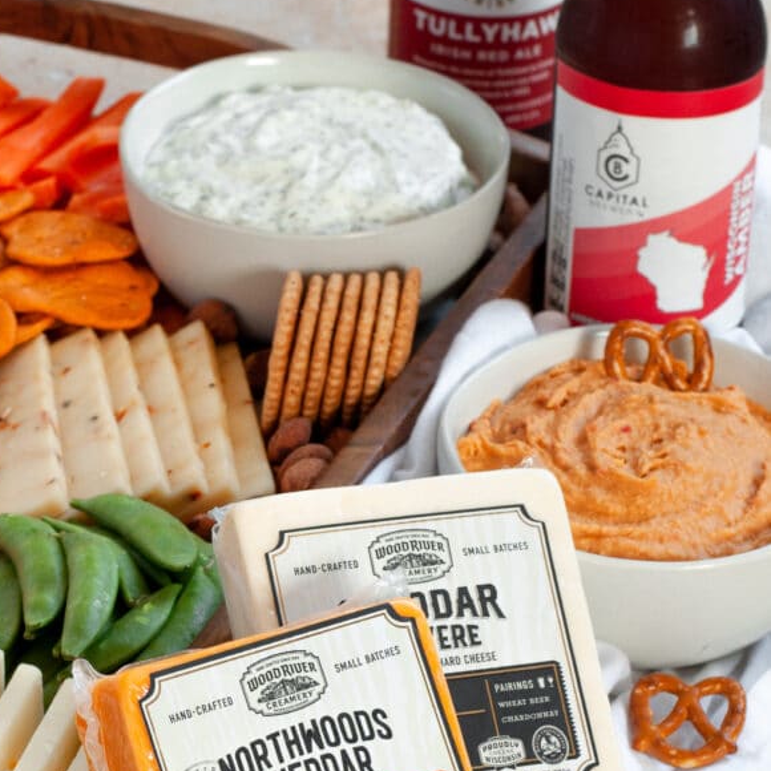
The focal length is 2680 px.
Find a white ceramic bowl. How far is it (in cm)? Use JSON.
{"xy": [275, 254], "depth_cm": 81.6}
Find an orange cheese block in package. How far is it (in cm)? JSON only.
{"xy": [311, 745], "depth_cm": 62.0}
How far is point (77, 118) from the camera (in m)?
0.943
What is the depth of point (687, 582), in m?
0.692
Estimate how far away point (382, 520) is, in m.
0.661
